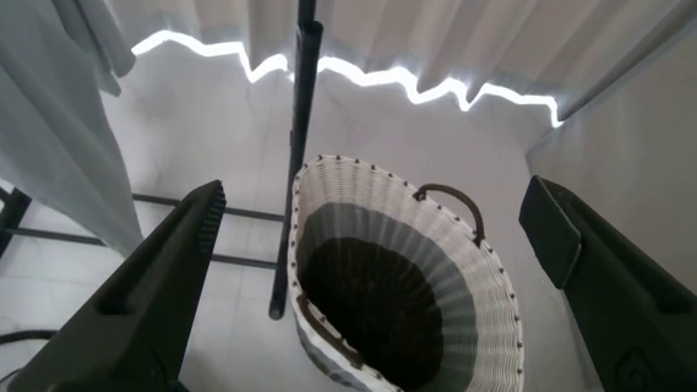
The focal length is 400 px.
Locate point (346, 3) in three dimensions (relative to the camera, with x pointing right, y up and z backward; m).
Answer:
(-0.008, 0.598, -1.238)

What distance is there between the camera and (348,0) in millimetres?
1228

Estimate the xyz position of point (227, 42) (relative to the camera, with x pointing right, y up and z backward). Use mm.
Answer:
(-423, 537, -1388)

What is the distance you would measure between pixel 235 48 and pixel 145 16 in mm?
295

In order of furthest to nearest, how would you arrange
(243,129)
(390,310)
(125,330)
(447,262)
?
(243,129) → (390,310) → (447,262) → (125,330)

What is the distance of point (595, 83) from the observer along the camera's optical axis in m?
1.307

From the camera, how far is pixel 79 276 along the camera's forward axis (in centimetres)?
99.6

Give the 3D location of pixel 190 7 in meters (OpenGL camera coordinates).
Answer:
(-0.503, 0.600, -1.263)

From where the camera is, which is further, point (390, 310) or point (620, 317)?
point (390, 310)

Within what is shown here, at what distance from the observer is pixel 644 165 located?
1.061m

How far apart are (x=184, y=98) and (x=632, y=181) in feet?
4.454

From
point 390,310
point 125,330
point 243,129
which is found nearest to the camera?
point 125,330

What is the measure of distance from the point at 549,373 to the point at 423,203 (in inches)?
30.26

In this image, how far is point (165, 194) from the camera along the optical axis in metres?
1.140

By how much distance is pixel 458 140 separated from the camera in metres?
1.426

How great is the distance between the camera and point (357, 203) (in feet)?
2.876

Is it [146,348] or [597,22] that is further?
[597,22]

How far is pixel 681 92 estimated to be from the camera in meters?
0.997

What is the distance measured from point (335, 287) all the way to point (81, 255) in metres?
0.667

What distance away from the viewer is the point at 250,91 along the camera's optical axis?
1.356 metres

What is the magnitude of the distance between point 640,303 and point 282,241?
106.0 centimetres

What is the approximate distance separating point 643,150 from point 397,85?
0.786m

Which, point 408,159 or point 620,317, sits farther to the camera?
point 408,159
